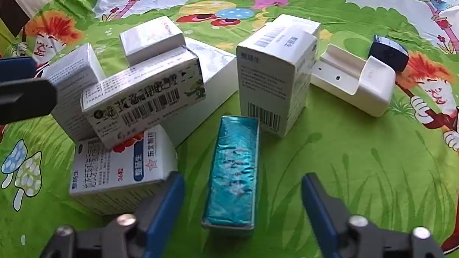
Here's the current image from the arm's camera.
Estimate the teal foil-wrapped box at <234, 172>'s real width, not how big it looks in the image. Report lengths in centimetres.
3
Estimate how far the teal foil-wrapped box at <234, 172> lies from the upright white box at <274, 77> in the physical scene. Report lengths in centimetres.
6
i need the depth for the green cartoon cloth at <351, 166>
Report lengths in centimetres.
15
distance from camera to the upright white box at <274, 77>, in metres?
0.13
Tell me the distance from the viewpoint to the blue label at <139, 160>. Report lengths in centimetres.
12
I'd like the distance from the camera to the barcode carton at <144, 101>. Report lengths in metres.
0.12
